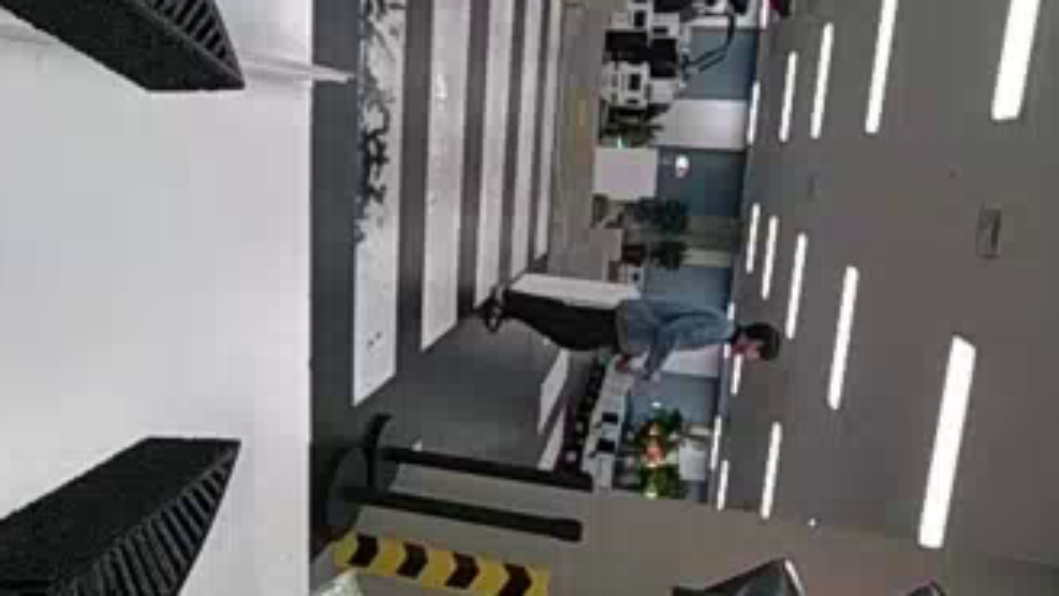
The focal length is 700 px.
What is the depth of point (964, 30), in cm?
414.4
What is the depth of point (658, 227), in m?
14.071
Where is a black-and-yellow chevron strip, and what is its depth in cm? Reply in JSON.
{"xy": [442, 568], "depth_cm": 245.3}
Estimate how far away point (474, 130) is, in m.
3.850
